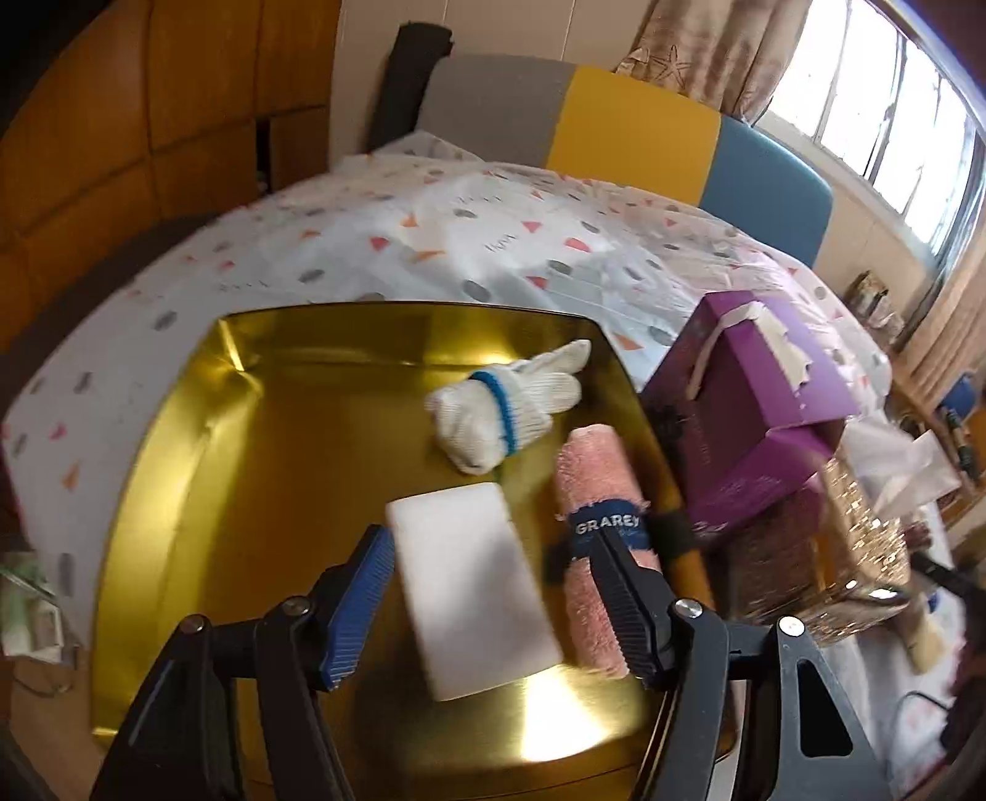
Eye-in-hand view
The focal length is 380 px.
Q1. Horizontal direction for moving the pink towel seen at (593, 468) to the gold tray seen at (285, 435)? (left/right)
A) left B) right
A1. A) left

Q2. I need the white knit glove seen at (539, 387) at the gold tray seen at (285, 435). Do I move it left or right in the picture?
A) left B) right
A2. A) left

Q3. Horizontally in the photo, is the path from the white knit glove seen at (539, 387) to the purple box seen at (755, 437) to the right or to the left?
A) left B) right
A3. B) right

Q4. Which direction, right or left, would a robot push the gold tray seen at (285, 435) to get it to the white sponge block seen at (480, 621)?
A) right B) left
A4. A) right

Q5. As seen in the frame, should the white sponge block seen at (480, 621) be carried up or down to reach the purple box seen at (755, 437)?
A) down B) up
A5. B) up

